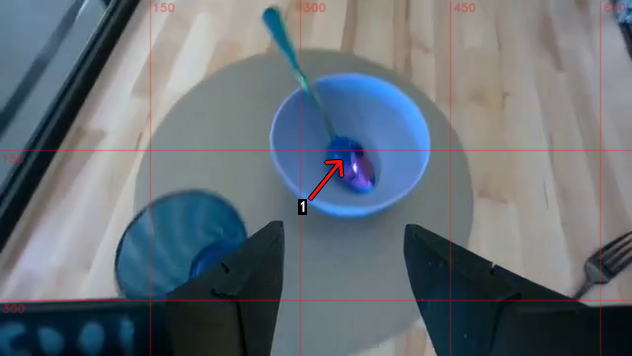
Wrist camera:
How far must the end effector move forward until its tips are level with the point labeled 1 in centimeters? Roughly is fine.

23

